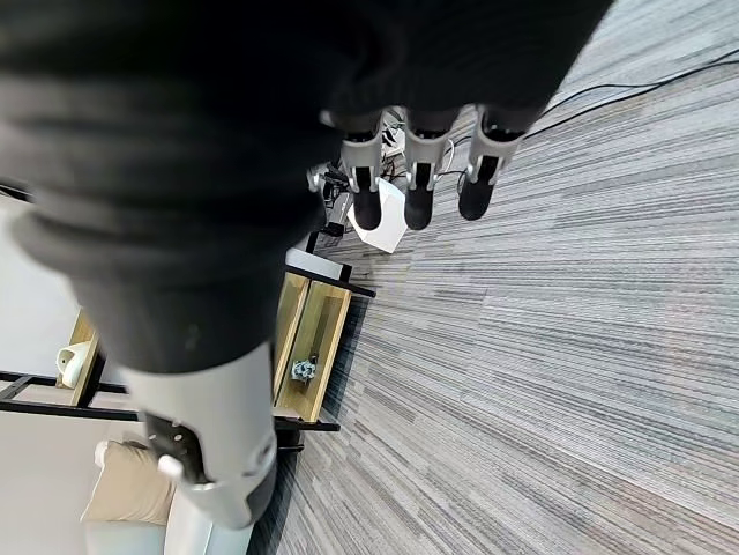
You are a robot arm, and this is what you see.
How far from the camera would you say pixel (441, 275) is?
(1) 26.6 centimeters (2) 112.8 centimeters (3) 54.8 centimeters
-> (2)
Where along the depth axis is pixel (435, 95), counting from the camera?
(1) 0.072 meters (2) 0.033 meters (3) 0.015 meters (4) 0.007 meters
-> (1)
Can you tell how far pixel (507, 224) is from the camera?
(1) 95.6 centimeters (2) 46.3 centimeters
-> (1)
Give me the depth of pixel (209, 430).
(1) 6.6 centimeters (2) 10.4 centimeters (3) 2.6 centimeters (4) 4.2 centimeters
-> (1)
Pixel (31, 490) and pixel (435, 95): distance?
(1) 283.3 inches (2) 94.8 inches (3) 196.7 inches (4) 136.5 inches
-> (2)
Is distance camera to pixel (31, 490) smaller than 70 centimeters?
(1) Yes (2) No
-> (2)
